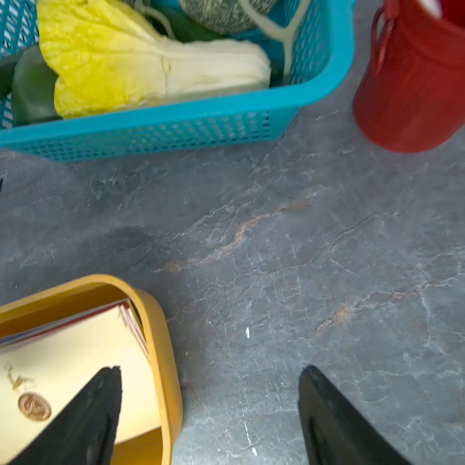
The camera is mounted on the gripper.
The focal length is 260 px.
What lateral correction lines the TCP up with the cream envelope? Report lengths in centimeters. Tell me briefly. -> About 15.9cm to the left.
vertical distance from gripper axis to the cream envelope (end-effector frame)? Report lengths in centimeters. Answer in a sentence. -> Move 11.8cm down.
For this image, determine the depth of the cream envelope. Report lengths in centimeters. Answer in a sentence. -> It's roughly 21.8cm from the lens.
